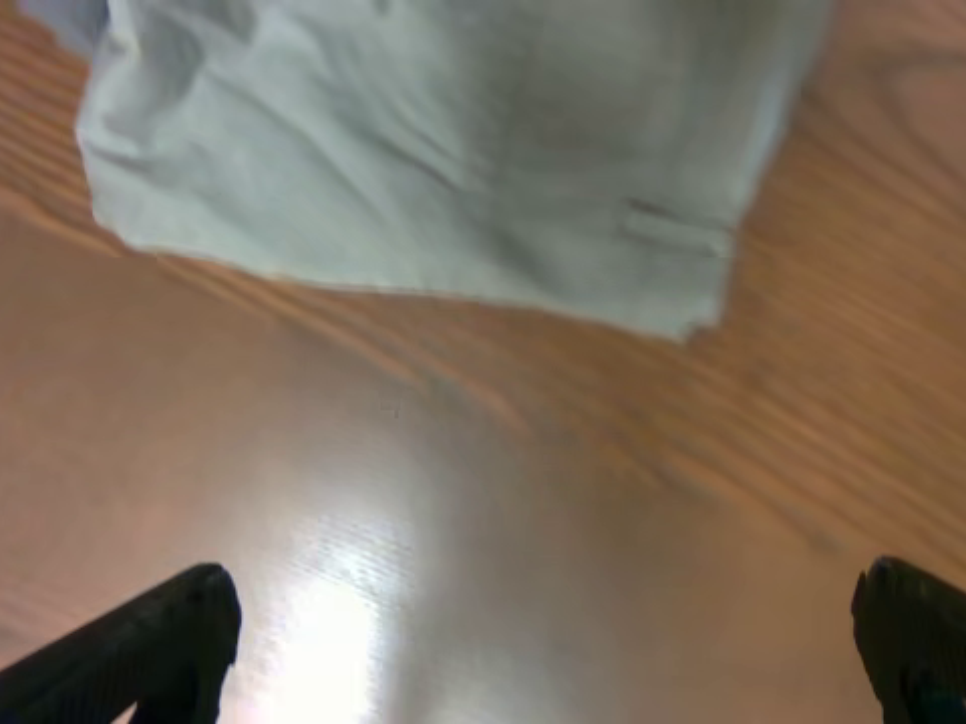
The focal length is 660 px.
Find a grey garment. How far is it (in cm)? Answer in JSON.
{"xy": [500, 151], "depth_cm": 28.1}
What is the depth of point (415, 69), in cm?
26.4
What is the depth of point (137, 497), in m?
0.324
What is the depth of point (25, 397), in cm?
31.6
